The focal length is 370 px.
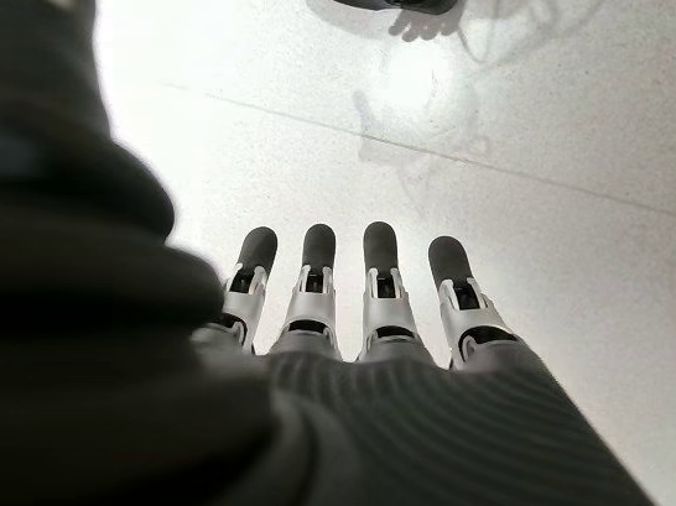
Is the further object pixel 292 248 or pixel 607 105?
pixel 292 248

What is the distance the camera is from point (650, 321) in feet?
2.100

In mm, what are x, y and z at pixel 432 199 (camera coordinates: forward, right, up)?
(620, 158, 90)

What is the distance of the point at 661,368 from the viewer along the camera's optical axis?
2.209 feet

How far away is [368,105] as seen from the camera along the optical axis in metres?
0.565

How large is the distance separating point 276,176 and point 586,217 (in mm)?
508

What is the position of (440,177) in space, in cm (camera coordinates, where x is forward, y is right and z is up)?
(59.8, 16.4, 12.3)

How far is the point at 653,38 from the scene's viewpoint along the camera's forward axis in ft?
1.563

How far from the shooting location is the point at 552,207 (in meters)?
0.585

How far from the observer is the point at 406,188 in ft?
2.039

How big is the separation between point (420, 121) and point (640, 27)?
29.2 cm

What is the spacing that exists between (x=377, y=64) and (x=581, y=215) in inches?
15.35

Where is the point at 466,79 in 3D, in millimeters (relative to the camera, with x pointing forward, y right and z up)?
(523, 181, 247)

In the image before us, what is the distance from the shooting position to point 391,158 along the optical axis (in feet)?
1.970

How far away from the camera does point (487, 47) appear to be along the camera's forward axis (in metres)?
0.498

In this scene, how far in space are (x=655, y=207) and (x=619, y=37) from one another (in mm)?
255

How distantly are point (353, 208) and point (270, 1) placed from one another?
13.55 inches

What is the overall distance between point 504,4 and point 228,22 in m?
0.389

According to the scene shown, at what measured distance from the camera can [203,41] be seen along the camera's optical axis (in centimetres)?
55.9
